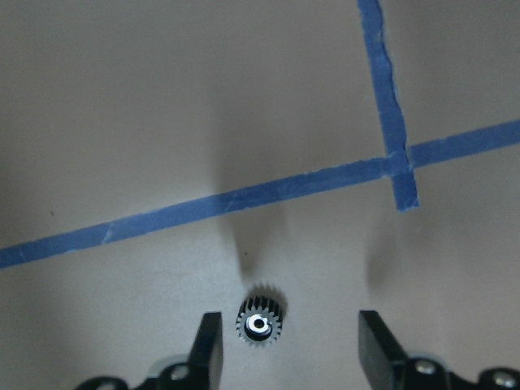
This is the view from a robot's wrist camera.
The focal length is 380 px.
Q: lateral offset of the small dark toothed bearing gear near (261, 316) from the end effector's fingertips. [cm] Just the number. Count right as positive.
-1.2
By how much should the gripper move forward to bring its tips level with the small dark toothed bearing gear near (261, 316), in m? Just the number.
0.018
